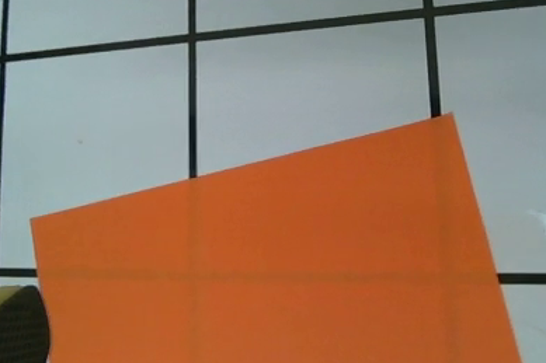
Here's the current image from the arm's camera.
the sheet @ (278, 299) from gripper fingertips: 12.9 centimetres
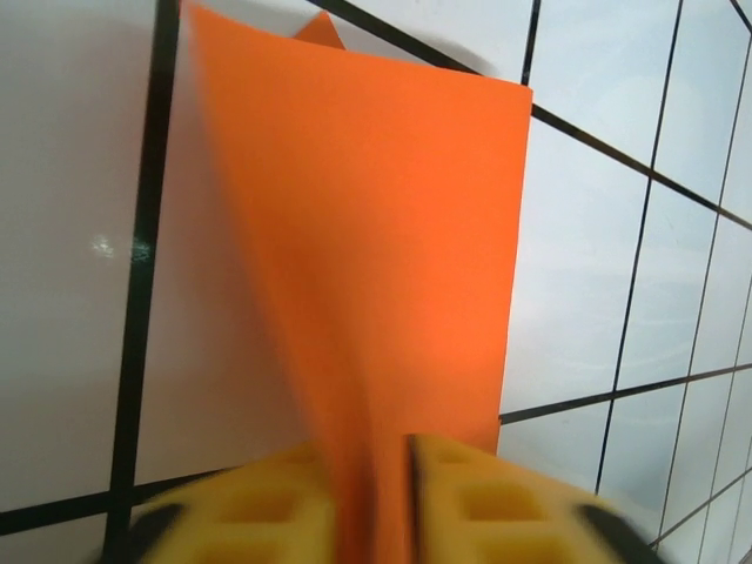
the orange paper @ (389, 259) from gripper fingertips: 4.3 centimetres
